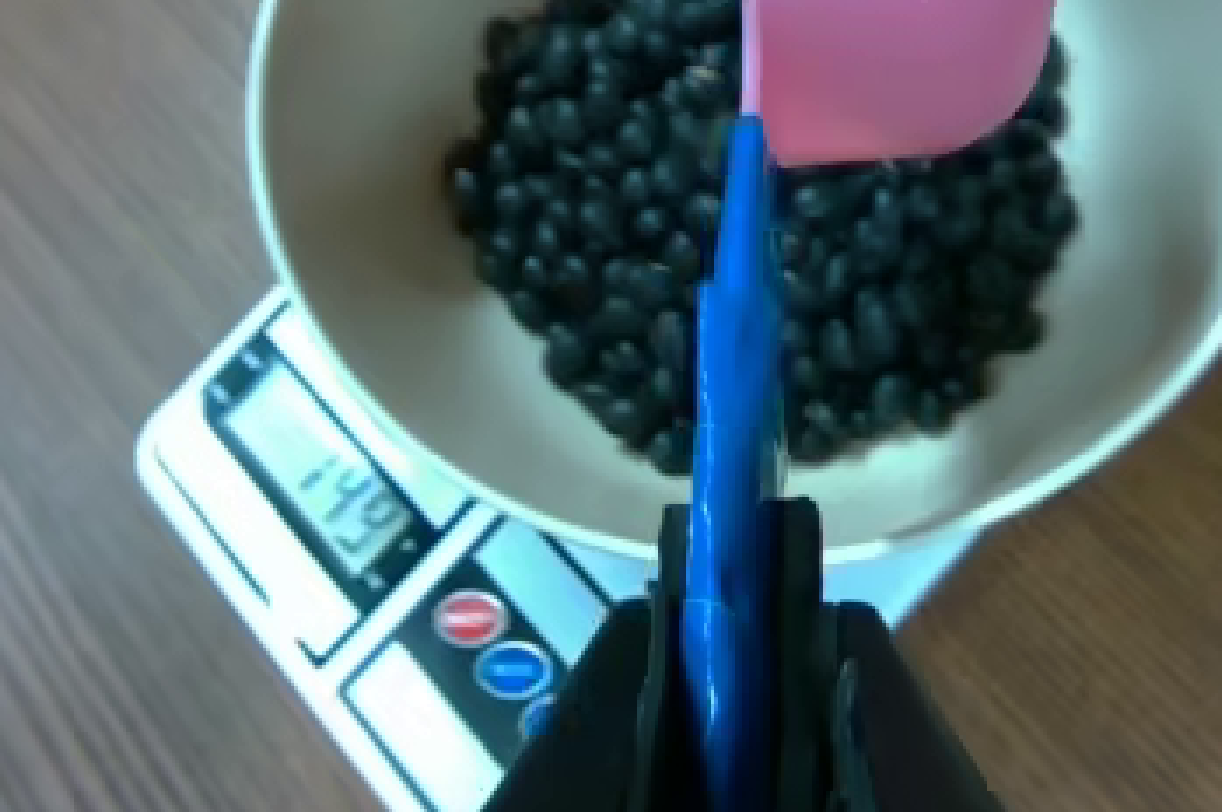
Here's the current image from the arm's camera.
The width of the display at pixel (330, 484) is 2.0 centimeters.
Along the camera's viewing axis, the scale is 23.6 centimeters out.
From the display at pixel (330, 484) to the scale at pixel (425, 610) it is 3.6 centimeters.
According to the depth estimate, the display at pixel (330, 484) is 24.9 centimeters from the camera.
